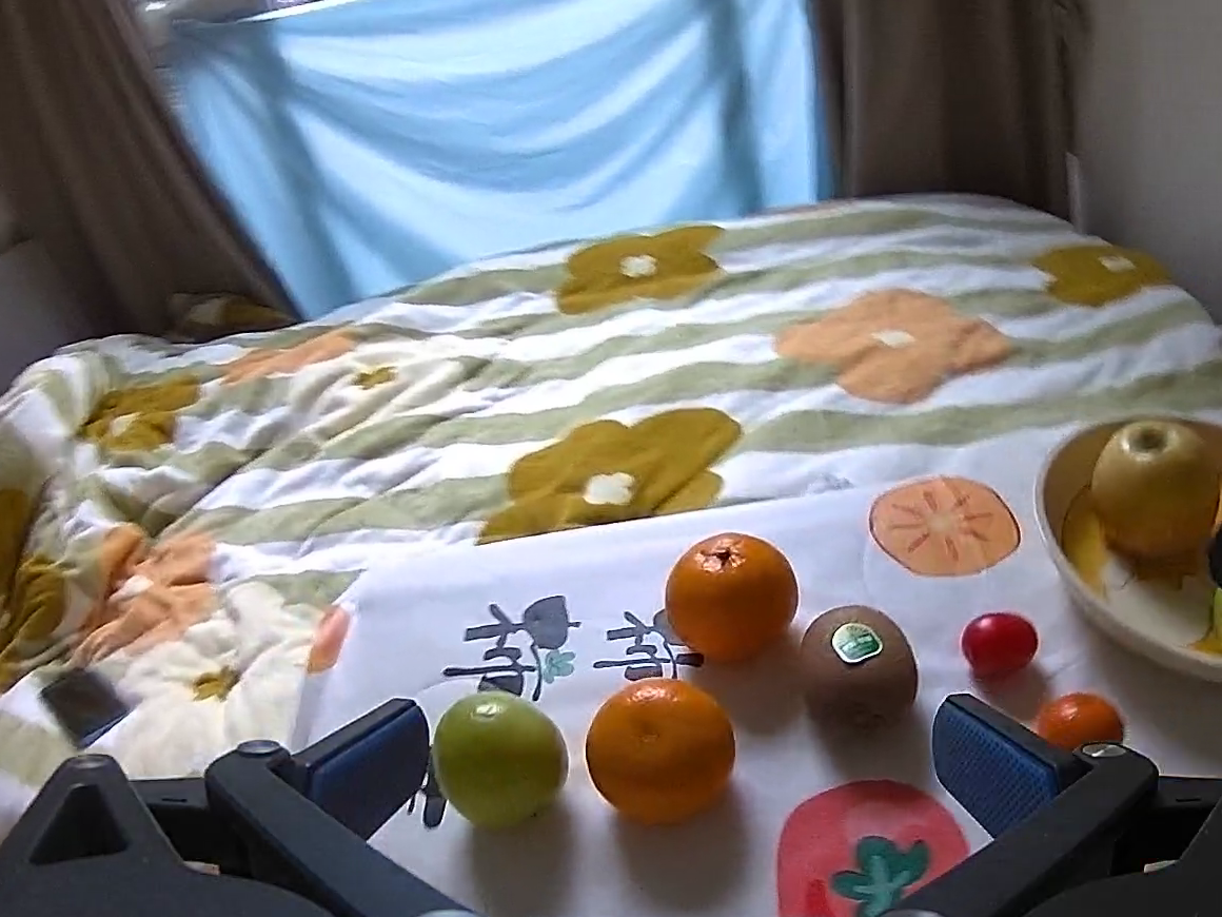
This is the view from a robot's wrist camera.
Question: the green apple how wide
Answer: About 5.7 centimetres.

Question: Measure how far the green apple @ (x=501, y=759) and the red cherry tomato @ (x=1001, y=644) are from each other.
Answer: About 21.6 centimetres.

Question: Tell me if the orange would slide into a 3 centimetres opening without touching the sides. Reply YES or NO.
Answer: NO.

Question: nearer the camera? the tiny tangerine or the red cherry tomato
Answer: The tiny tangerine.

